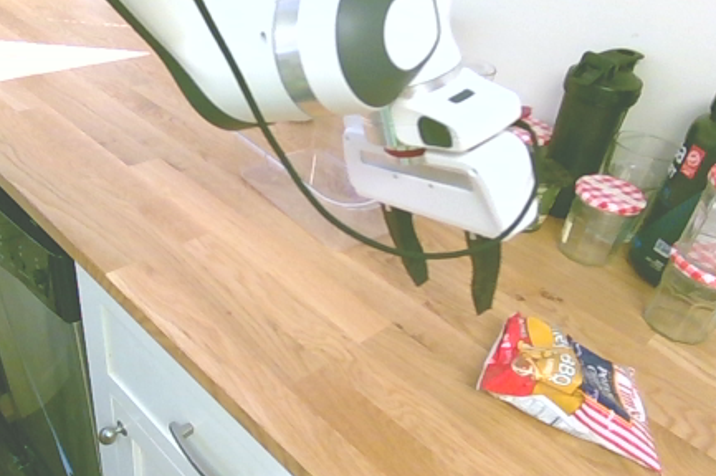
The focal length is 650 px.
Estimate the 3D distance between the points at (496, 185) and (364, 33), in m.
0.157
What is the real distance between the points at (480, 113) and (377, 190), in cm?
15.8
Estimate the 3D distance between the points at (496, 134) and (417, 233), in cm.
17.5
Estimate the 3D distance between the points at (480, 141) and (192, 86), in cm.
20.8
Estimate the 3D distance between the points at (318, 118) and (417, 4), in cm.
9.5
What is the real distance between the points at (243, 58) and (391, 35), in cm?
9.8
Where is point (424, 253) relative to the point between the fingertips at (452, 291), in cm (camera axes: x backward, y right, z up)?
-2.2, -2.3, 3.7
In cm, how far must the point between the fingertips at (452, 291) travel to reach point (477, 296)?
5.1
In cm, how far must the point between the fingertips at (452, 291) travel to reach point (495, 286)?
5.5
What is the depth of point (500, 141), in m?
0.475
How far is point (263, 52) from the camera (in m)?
0.416
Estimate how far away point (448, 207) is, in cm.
52.8
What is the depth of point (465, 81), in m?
0.496
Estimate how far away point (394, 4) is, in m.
0.390
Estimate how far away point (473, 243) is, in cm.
53.7
